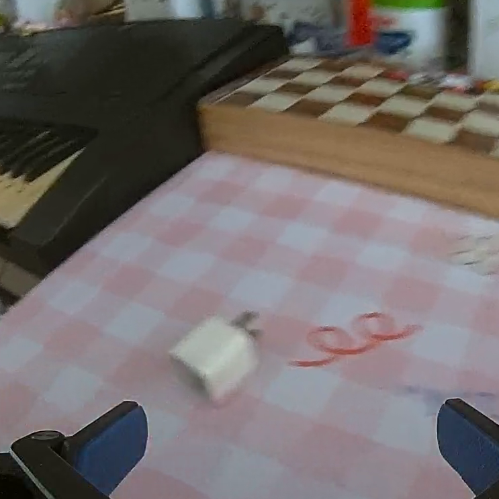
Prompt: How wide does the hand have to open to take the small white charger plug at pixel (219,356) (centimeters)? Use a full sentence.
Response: The small white charger plug at pixel (219,356) is roughly 3.4 centimeters across.

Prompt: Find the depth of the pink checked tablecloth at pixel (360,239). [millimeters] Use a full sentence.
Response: In this image, the depth of the pink checked tablecloth at pixel (360,239) is roughly 305 millimeters.

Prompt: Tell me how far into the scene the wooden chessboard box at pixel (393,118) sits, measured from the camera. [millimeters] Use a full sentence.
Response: The estimated depth of the wooden chessboard box at pixel (393,118) from the camera is 329 millimeters.

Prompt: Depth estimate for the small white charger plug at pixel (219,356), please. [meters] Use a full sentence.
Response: Looking through the camera, the small white charger plug at pixel (219,356) is about 0.229 meters away.

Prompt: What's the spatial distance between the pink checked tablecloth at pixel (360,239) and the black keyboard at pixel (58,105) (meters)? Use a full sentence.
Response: Between the pink checked tablecloth at pixel (360,239) and the black keyboard at pixel (58,105), the distance is 0.362 meters.

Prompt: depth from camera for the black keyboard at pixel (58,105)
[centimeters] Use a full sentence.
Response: Looking through the camera, the black keyboard at pixel (58,105) is about 45.7 centimeters away.

